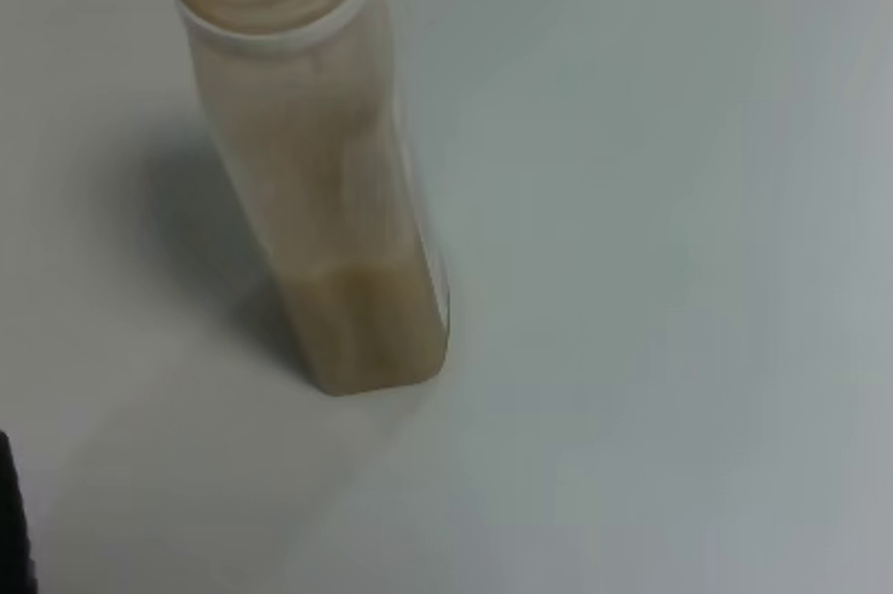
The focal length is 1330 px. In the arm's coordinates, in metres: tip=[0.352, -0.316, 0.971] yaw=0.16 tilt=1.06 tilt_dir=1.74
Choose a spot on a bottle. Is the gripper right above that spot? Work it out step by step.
Bottle: pixel (313, 140)
Going straight down, the gripper lands: below the picture
Offset right in the picture ≈ -0.057 m
Offset up in the picture ≈ 0.139 m
Picture right, in the arm's axes = (cos(yaw), sin(yaw)) = (cos(0.16), sin(0.16)) = (0.987, 0.159)
Picture up, in the arm's axes = (-sin(yaw), cos(yaw)) = (-0.159, 0.987)
Move = offset right * picture right + offset up * picture up = -0.057 * (0.987, 0.159) + 0.139 * (-0.159, 0.987) = (-0.078, 0.128) m
Goal = tip + move = (0.352, -0.316) + (-0.078, 0.128) = (0.274, -0.188) m
Distance to move = sqrt((-0.078)^2 + 0.128^2) = 0.150 m
Lined up (within 0.02 m)? 0.150 >= 0.02, so no
